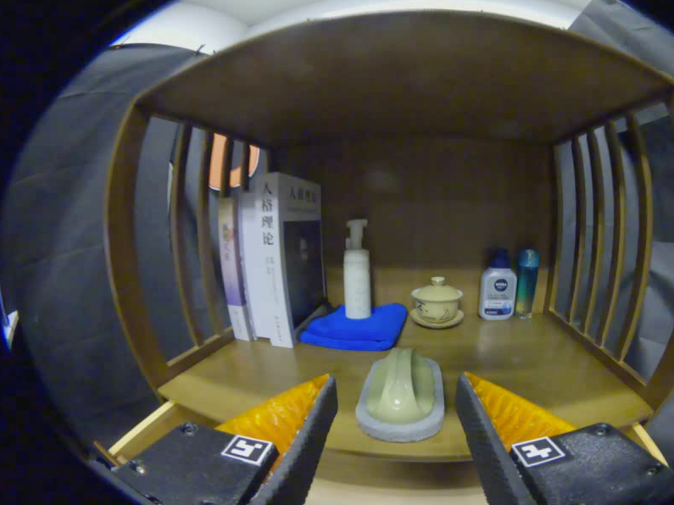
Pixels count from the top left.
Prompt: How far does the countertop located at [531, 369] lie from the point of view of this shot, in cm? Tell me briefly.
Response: The countertop located at [531, 369] has a depth from the camera of 22.1 centimeters.

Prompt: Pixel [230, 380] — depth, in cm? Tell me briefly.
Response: The camera is separated from pixel [230, 380] by 27.4 centimeters.

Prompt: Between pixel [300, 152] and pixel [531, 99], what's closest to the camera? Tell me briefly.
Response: Of pixel [300, 152] and pixel [531, 99], nearest the camera position is pixel [531, 99].

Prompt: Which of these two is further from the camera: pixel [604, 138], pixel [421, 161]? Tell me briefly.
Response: Of pixel [604, 138] and pixel [421, 161], the one with the larger depth is pixel [421, 161].

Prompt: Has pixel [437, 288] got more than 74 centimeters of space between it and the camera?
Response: No

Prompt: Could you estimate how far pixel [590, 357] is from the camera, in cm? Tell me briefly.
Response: The range from the camera to pixel [590, 357] is 19.9 centimeters.

